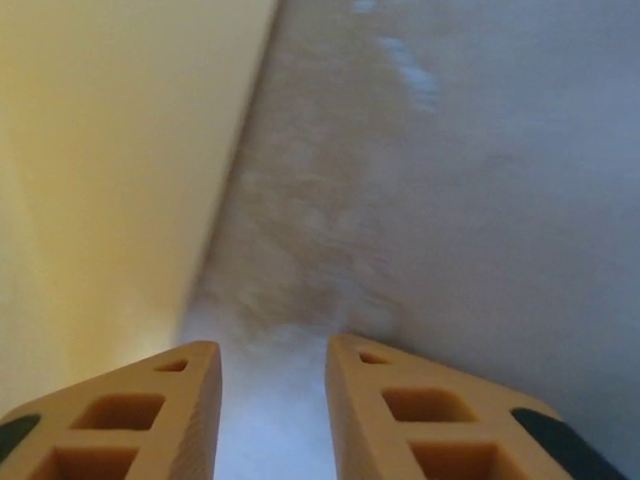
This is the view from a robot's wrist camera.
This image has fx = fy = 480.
> Can you tell me how I should move the hand, sideways, vertically and forward or back, to get to the white scuff at [421, 83]?
2.2 centimeters right, 5.5 centimeters up, 0.0 centimeters back
